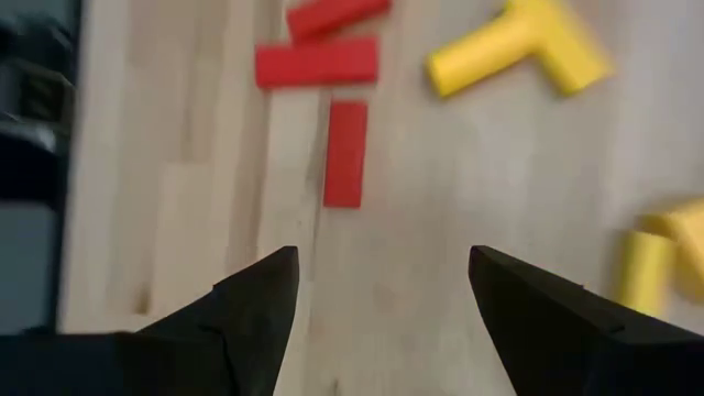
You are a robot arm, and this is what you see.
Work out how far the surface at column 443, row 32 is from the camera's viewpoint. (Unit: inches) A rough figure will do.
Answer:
That's 10 inches.
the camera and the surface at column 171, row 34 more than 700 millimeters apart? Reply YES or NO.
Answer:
NO
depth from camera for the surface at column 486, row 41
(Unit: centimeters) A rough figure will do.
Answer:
Roughly 22 centimeters.
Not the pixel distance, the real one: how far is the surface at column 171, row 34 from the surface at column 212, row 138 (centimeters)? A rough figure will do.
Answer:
Approximately 10 centimeters.
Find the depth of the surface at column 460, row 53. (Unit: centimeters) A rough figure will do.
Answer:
22 centimeters from the camera.
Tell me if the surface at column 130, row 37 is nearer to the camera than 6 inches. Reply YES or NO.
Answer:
NO
